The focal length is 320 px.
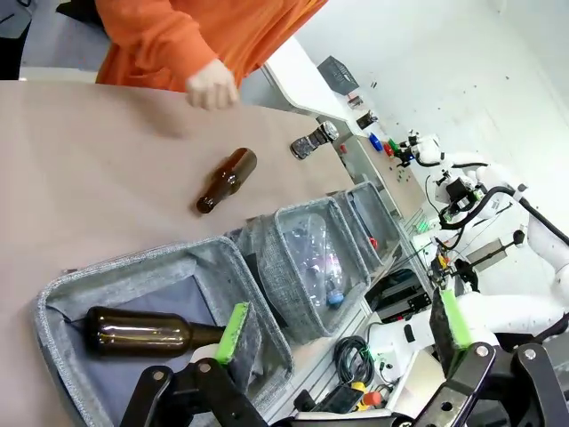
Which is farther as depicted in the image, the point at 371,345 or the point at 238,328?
the point at 371,345

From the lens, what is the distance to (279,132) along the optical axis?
893 mm

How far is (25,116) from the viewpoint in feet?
1.096

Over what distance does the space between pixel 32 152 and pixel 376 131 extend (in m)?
2.381

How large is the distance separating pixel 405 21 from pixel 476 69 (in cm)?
88.2

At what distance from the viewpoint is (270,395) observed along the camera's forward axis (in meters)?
0.363

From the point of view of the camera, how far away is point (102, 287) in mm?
328

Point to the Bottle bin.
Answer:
(178, 261)

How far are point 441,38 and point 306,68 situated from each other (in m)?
2.229

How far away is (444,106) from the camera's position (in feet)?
9.586

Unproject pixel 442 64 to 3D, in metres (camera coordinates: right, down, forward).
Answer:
(1.624, -1.584, 2.788)

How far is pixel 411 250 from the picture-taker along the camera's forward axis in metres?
1.891

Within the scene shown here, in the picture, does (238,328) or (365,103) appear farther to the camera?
(365,103)

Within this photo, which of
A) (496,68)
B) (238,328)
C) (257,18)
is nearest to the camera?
(238,328)

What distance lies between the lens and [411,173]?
2.676 m

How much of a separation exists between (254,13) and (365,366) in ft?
3.154

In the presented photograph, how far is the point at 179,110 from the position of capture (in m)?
0.606

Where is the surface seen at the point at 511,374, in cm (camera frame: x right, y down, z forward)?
(7.1, 4.9, 7.5)
